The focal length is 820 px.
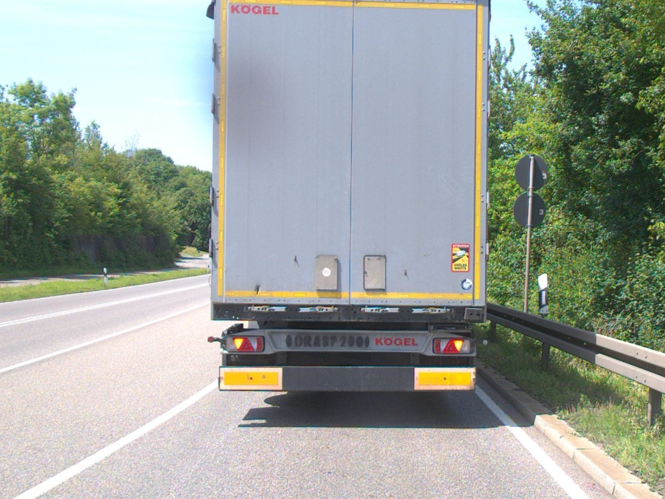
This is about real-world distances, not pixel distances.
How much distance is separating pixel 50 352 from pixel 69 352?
0.41m

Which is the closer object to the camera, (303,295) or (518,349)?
(303,295)

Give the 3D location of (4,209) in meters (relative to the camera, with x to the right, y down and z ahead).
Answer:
(-20.06, -2.34, 52.04)

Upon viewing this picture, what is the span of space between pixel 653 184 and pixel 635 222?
0.82 m

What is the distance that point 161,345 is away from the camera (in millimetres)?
14986

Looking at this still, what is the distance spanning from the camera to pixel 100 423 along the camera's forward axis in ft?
25.7

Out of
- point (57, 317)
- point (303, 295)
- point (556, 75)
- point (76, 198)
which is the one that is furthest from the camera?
point (76, 198)

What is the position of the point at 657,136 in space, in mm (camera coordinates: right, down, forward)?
(5625, -1868, 13943)

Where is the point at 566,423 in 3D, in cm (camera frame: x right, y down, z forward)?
(214, 152, 739)

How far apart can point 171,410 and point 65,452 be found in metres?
1.94

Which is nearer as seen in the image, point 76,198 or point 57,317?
point 57,317

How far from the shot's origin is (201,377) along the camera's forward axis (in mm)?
10963

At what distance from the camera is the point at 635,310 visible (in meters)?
14.7

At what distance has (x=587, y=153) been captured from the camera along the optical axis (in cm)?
1414

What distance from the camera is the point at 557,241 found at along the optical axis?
64.4 ft

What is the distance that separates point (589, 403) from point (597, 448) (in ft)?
6.63

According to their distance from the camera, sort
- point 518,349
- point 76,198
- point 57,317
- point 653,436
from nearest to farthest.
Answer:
point 653,436 → point 518,349 → point 57,317 → point 76,198

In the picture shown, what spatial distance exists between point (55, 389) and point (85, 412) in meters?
1.68

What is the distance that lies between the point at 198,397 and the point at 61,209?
5636 centimetres

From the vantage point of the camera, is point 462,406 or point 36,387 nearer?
point 462,406

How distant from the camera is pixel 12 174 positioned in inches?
2109

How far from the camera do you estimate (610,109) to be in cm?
1377

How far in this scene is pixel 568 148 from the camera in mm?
16574
